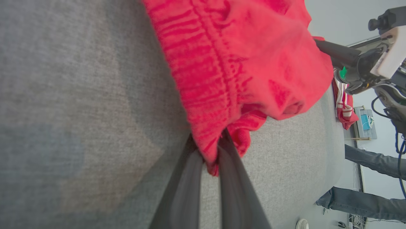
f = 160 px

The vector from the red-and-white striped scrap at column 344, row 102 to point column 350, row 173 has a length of 2.31 m.
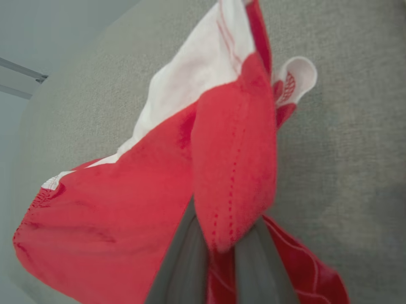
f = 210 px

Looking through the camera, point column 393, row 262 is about 0.08 m away.
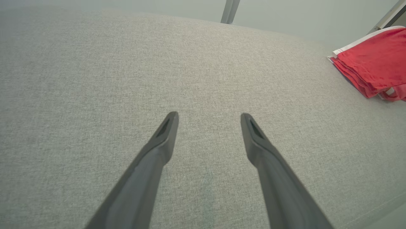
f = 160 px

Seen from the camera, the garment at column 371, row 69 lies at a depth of 0.32 m.
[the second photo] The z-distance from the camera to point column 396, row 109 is 0.09 m.
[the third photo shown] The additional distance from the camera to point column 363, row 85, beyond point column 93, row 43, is 0.09 m.
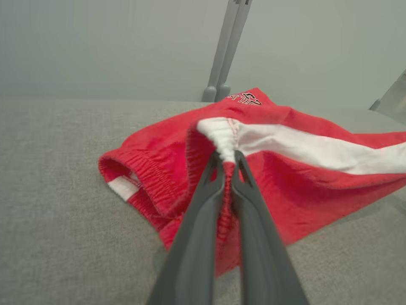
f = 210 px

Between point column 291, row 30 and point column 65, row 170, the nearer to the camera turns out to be point column 65, row 170.
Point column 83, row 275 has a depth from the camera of 0.13 m.
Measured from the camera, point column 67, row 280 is 0.12 m away.
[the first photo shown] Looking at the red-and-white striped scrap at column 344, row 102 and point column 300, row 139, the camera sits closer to point column 300, row 139.
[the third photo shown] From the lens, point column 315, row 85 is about 0.29 m away.
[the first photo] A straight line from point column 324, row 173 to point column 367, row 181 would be 2.90 m long.
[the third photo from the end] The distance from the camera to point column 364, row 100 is 0.09 m.
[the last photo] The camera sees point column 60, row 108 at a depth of 0.23 m.
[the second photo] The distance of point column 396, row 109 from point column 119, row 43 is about 0.23 m.
